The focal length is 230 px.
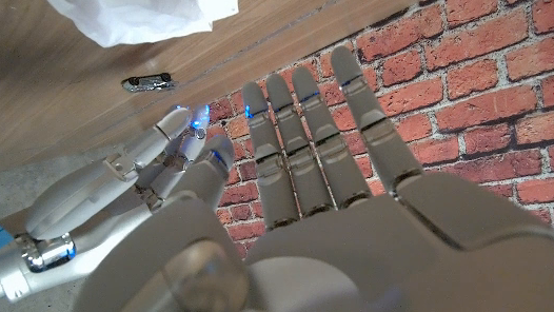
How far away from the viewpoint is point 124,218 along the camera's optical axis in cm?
20.3

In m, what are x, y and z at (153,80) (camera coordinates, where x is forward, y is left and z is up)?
(0.361, 0.184, 0.104)

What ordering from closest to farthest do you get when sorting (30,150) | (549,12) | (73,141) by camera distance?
1. (549,12)
2. (30,150)
3. (73,141)

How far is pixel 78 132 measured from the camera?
1.772 feet

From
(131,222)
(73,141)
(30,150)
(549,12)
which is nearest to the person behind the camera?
(131,222)

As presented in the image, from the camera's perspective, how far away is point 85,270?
18.6cm

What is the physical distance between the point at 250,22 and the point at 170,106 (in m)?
0.41

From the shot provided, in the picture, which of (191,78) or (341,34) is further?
(341,34)

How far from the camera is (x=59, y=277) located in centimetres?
17.8

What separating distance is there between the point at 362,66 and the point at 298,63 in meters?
0.17

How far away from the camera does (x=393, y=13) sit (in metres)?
0.51

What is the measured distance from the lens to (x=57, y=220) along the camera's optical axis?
0.510 feet

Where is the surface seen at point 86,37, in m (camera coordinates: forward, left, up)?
(0.217, 0.168, 0.097)

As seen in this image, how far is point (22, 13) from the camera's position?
16.6cm

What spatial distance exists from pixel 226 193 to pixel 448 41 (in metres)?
0.75

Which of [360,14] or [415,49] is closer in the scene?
[360,14]

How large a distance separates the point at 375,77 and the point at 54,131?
0.69 meters

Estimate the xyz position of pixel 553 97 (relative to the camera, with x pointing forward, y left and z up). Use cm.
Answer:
(46.1, -57.2, 11.1)

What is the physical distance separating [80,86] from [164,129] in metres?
0.21

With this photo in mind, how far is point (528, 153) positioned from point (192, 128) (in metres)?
0.70

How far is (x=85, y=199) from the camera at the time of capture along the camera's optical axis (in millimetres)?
159

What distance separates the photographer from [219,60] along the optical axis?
40.8 centimetres
